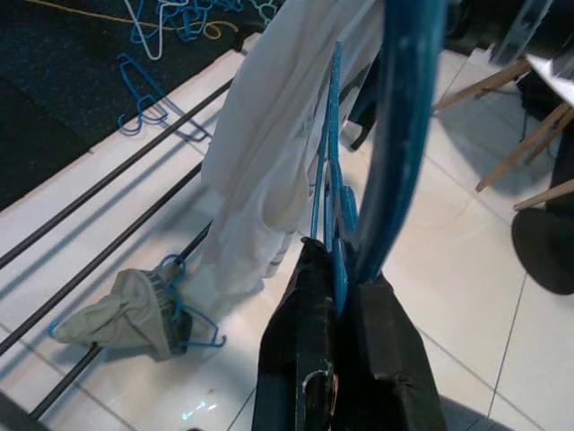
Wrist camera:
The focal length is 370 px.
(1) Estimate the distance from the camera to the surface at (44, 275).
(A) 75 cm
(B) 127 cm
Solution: (A) 75 cm
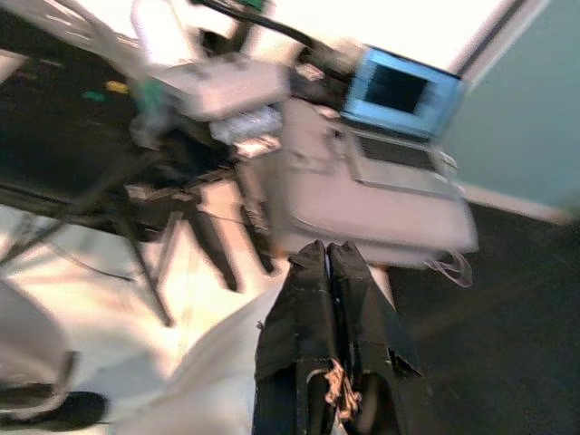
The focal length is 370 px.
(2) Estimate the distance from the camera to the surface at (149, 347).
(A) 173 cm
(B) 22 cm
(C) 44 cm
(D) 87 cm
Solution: (D) 87 cm
